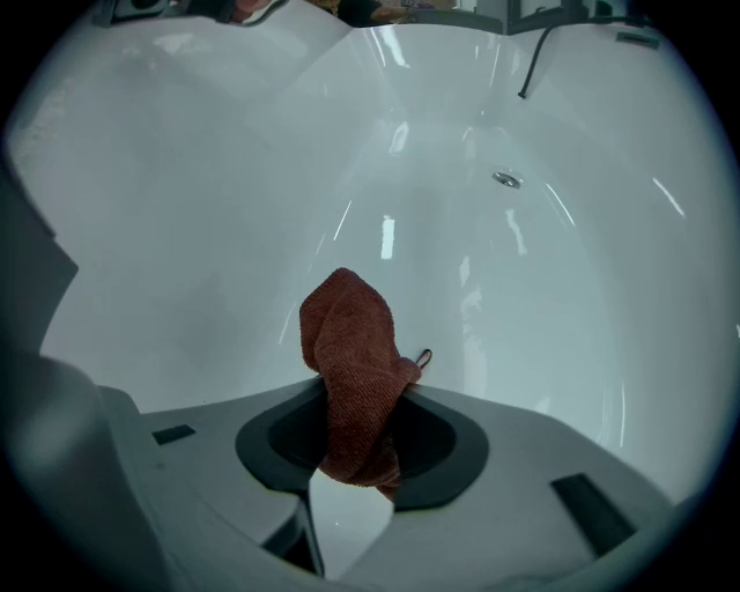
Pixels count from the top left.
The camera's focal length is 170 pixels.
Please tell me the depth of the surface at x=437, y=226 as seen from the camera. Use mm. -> 248
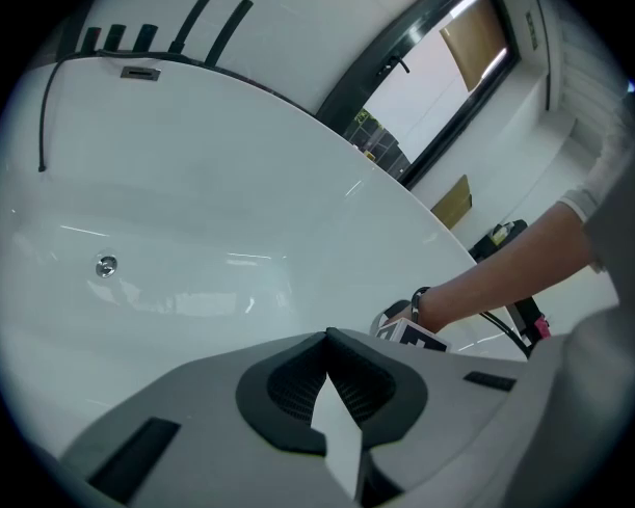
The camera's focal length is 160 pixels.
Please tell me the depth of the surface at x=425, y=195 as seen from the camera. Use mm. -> 1059
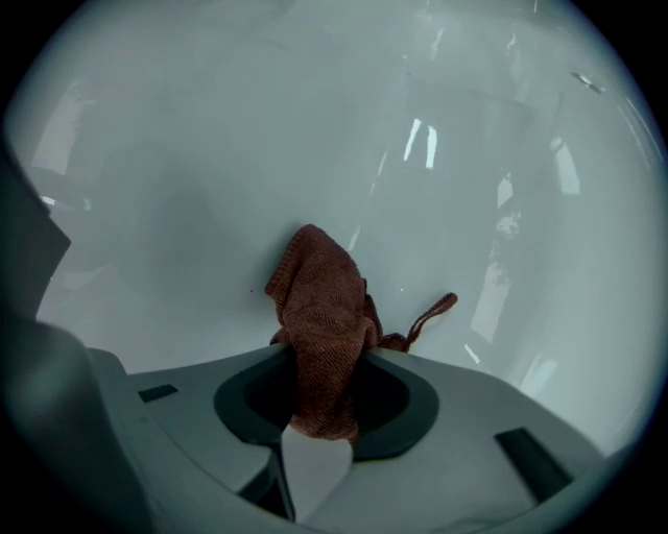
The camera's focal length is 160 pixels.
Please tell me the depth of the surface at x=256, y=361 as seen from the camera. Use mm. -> 61
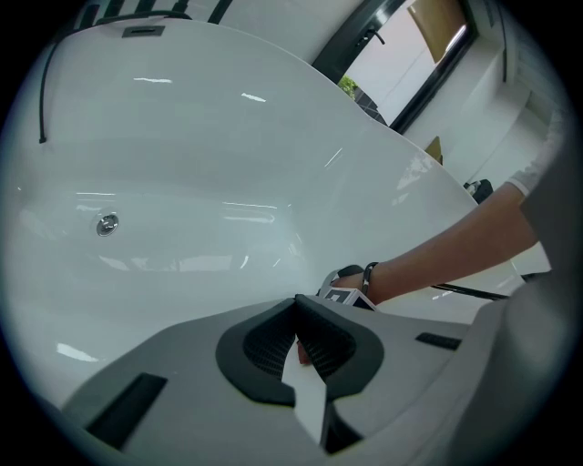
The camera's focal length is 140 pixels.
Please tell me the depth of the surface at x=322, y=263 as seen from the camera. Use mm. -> 396
